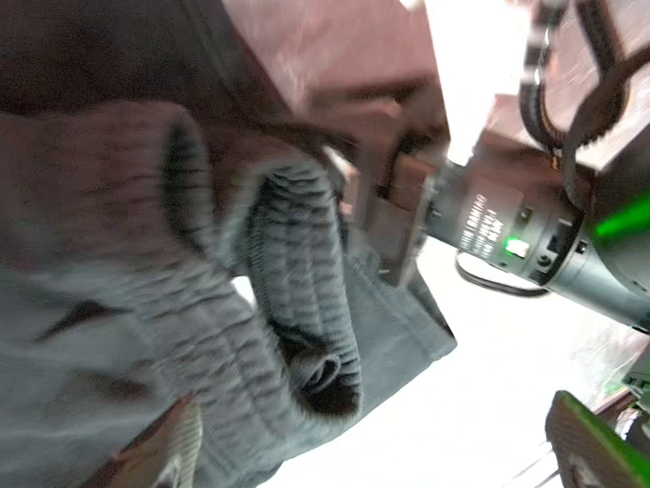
Prompt: which way to nudge the arm for the ribbed waistband at 306,254, left or right
Response: Left

Prompt: How far forward, along the gripper's axis, is the ribbed waistband at 306,254 from the tips of the jaws (inches)? Round it.
Response: 3 in

